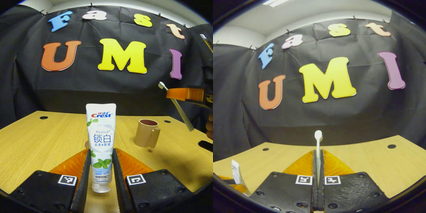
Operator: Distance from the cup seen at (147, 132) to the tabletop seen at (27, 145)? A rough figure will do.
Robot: 40 cm
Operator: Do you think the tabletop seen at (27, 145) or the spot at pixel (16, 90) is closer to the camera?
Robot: the tabletop seen at (27, 145)
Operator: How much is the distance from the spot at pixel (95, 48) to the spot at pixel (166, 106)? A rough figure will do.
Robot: 75 cm
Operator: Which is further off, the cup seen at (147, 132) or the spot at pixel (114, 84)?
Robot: the spot at pixel (114, 84)
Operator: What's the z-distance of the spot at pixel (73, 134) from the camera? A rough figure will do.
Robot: 37 cm
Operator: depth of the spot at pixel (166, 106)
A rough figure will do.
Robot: 74 cm
